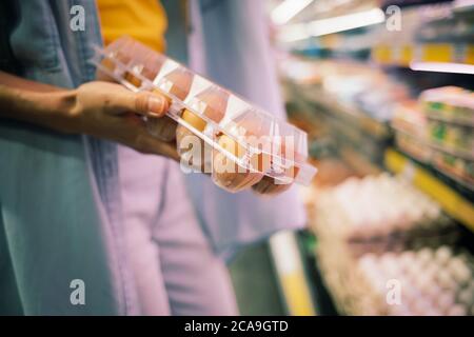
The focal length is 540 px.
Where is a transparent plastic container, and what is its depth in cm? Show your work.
Location: (211, 123)
Edges: (97, 47), (308, 182)
Span in pixels = √((308 - 97)² + (182 - 47)²) = 250 px
Actual span ≈ 23.0 cm
Distance = focal length · actual span / span in pixels = 540 · 23.0 / 250 = 49.7 cm
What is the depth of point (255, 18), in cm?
69.2
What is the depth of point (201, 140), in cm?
49.3
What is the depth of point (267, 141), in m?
0.479
